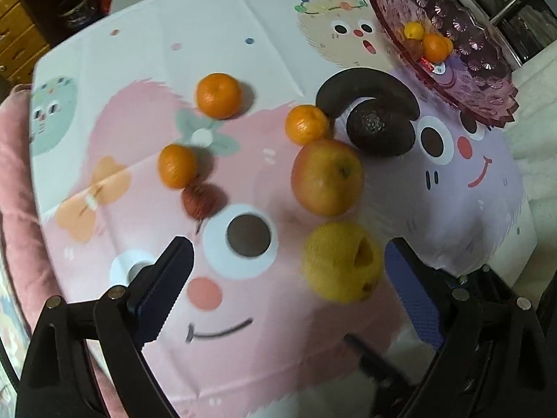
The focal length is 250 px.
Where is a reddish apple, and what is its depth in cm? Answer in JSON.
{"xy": [327, 169], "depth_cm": 18.8}
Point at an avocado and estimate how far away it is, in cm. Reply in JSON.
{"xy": [377, 128], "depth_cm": 21.9}
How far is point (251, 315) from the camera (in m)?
0.205
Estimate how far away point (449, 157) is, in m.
0.281
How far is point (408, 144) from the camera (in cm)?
23.7
